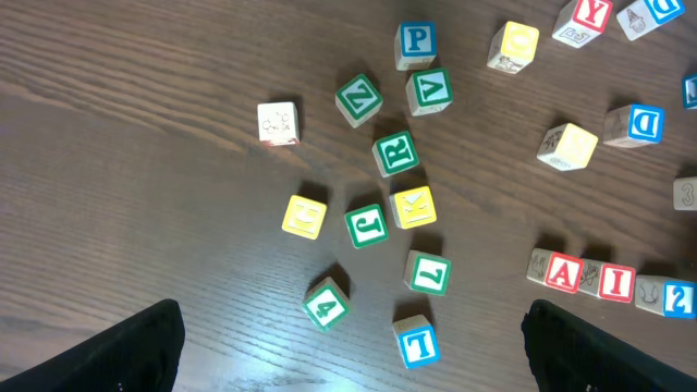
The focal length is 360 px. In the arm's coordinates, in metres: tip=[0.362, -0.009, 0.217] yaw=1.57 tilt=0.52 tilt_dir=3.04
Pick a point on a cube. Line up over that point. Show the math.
Cube: pixel (415, 333)
Spot straight below the gripper: (334, 248)
Offset right in the image: about 0.066 m
Offset up in the image: about -0.067 m
Image right, in the arm's axes = (cos(yaw), sin(yaw)) = (cos(1.57), sin(1.57)) = (0.001, 1.000)
Image up, in the arm's axes = (-sin(yaw), cos(yaw)) = (-1.000, 0.001)
Move = offset right * image right + offset up * image up = 0.066 * (0.001, 1.000) + (-0.067) * (-1.000, 0.001) = (0.067, 0.066) m
Target = tip + move = (0.362, -0.009) + (0.067, 0.066) = (0.429, 0.057) m
Distance to move = sqrt(0.067^2 + 0.066^2) = 0.094 m
Lined up before moving (within 0.02 m)? 0.094 >= 0.02, so no
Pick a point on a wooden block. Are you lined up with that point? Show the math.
Wooden block: pixel (427, 272)
Spot straight below the gripper: (334, 248)
Offset right in the image: about 0.076 m
Offset up in the image: about -0.017 m
Image right, in the arm's axes = (cos(yaw), sin(yaw)) = (cos(1.57), sin(1.57)) = (0.001, 1.000)
Image up, in the arm's axes = (-sin(yaw), cos(yaw)) = (-1.000, 0.001)
Move = offset right * image right + offset up * image up = 0.076 * (0.001, 1.000) + (-0.017) * (-1.000, 0.001) = (0.017, 0.076) m
Target = tip + move = (0.362, -0.009) + (0.017, 0.076) = (0.379, 0.067) m
Distance to move = sqrt(0.017^2 + 0.076^2) = 0.078 m
Lined up (within 0.02 m)? 0.078 >= 0.02, so no
